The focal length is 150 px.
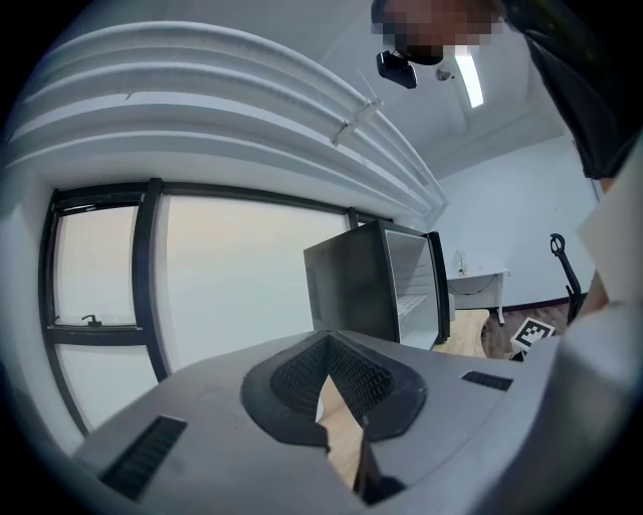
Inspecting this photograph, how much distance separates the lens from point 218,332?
0.739 meters

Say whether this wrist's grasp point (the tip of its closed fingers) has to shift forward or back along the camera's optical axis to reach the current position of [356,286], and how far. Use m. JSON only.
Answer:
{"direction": "forward", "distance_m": 0.274}

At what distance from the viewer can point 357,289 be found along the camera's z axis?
38.3 cm

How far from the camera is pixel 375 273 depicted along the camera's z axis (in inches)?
13.33

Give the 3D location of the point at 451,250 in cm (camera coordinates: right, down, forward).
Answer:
(220.7, -10.3, 219.0)

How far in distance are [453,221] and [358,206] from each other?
198.4 centimetres

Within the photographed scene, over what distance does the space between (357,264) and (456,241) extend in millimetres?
2806

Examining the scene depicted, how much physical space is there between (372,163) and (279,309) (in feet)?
5.011

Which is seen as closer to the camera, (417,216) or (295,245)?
(295,245)

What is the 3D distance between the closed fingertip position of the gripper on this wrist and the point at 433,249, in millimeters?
656

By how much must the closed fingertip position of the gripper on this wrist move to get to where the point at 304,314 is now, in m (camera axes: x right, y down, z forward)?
(-0.154, 0.378, 0.983)

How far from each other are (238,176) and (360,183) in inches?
41.66

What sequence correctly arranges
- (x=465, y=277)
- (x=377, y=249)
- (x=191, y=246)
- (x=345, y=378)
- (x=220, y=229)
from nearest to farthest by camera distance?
(x=345, y=378) < (x=377, y=249) < (x=191, y=246) < (x=220, y=229) < (x=465, y=277)

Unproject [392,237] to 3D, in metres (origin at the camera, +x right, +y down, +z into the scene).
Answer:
(0.195, -0.055, 0.414)

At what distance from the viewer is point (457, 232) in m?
2.109

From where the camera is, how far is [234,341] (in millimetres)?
778

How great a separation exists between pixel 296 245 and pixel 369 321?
3.010 feet

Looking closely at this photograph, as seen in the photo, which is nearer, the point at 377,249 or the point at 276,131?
the point at 377,249

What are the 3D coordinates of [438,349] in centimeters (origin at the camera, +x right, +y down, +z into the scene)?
(46.8, 38.1, 47.9)

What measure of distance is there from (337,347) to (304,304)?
106.9 cm

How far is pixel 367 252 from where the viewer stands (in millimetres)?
356

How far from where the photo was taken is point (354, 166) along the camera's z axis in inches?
48.82

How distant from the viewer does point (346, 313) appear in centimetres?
41.7

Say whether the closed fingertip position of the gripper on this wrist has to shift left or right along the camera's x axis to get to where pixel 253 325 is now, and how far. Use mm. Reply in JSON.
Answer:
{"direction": "left", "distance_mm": 458}

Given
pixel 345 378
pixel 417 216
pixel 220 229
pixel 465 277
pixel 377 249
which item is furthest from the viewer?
pixel 417 216

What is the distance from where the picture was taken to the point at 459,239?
2077mm

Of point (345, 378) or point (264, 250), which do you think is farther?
point (264, 250)
